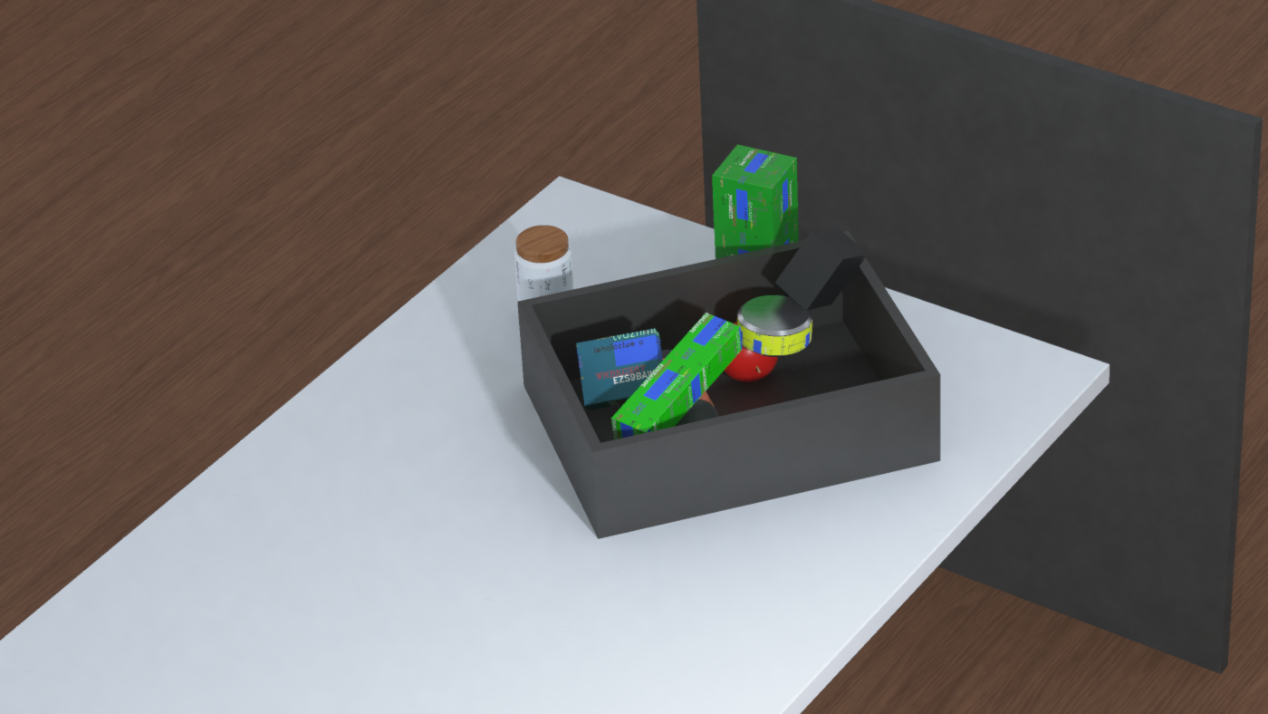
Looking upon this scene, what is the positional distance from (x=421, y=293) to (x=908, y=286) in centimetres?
74.5

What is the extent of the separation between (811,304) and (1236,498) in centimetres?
83.1

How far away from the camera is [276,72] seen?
20.702ft

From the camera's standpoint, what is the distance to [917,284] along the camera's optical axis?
16.169ft

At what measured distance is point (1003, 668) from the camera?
5009 millimetres

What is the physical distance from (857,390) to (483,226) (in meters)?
1.867

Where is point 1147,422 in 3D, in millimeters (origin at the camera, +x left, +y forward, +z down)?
(-658, 4821, 84)

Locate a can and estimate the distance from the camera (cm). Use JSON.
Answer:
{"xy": [774, 326], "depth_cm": 424.3}

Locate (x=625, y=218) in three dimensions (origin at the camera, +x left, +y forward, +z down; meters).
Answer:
(0.011, 4.629, -0.170)

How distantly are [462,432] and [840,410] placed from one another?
455mm

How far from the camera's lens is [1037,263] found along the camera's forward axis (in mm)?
4787

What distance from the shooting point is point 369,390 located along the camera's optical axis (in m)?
4.365

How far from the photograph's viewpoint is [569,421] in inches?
163.15

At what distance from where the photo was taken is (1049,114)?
4648 mm

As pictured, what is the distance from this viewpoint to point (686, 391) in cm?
415.7
